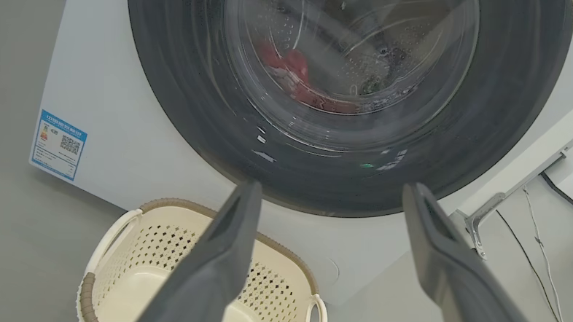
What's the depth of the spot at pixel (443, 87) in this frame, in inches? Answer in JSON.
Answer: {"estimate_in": 16.7}
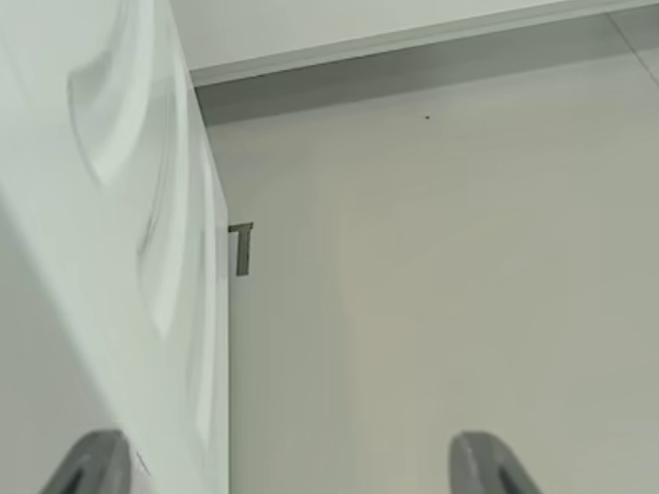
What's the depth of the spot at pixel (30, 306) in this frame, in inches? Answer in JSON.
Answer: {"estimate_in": 12.2}
